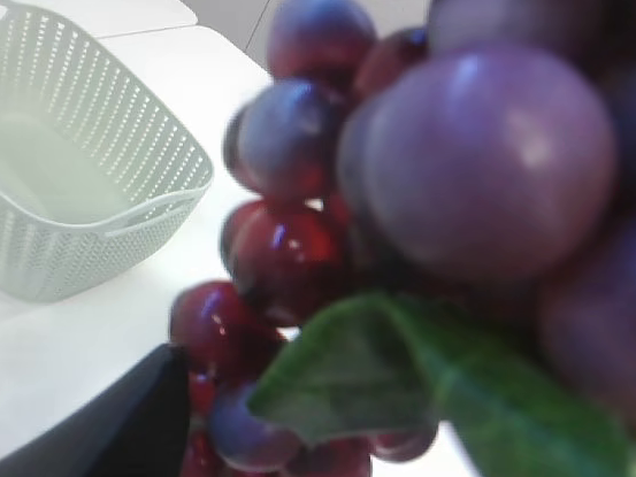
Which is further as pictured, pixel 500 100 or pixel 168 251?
pixel 168 251

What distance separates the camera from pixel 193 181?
0.421 meters

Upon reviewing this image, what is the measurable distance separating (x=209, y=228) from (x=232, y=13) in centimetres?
94.8

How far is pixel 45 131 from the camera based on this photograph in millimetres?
477

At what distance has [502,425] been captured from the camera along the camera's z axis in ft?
0.208

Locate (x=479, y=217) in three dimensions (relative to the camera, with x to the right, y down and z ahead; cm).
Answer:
(1.8, -0.2, 6.4)

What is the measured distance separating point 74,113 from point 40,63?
43 mm

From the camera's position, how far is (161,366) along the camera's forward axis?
10.5cm

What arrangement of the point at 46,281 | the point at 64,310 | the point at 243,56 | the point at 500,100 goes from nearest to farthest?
1. the point at 500,100
2. the point at 46,281
3. the point at 64,310
4. the point at 243,56

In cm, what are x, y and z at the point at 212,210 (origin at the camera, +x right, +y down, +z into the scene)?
(-9.6, -2.5, 51.4)

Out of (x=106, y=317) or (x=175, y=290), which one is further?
(x=175, y=290)

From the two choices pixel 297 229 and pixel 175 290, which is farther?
pixel 175 290

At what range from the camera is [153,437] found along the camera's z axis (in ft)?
0.326

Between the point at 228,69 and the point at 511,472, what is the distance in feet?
2.330

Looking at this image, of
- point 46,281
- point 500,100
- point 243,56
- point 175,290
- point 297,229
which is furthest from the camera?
point 243,56

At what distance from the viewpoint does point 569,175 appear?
62mm

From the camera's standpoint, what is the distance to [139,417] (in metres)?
0.094

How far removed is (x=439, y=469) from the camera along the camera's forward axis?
44.1cm

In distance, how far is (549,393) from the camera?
0.218 ft

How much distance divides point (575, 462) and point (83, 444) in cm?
6.4

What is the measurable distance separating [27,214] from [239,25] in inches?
43.53

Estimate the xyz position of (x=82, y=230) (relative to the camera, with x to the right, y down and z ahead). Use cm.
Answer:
(-12.9, -0.4, 31.5)
